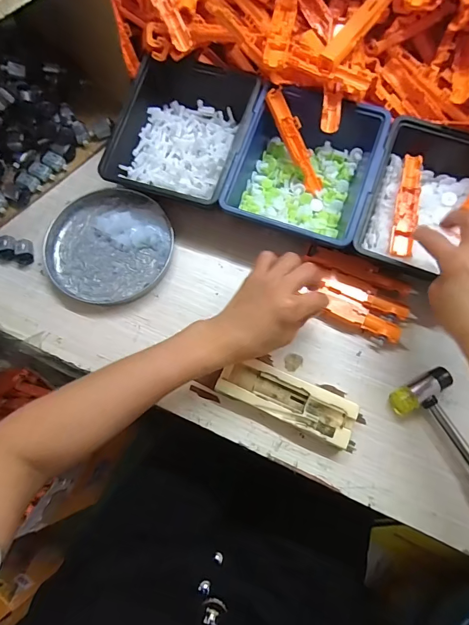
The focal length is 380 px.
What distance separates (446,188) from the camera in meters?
0.431

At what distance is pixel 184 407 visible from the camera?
1.274 feet

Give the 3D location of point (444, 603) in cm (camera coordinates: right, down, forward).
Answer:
(37.0, 51.1, 66.2)

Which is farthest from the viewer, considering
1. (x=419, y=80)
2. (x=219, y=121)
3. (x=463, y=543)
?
(x=219, y=121)

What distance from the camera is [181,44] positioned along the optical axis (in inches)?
15.97

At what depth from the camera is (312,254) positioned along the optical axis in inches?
16.74

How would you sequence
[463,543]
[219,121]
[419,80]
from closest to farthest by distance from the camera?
[463,543]
[419,80]
[219,121]

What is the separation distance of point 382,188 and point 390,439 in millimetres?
274

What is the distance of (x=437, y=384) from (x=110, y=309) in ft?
1.167

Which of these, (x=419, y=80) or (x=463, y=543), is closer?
(x=463, y=543)

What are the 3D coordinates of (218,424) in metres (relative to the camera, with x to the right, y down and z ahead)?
(-0.016, 0.115, 0.388)

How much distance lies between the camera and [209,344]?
32.9 cm

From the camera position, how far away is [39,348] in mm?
415

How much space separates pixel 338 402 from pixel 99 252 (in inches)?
12.55

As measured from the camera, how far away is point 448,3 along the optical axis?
0.407 m

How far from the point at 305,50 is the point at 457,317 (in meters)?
0.319

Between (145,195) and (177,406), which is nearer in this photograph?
(177,406)

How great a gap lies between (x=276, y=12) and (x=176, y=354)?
0.388m

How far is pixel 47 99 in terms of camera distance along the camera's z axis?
18.91 inches

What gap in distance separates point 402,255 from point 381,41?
0.235 m

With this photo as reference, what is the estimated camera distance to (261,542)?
1.404 ft

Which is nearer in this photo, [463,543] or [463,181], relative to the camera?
[463,543]

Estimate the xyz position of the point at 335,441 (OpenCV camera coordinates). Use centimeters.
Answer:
(9.7, 12.4, 36.1)
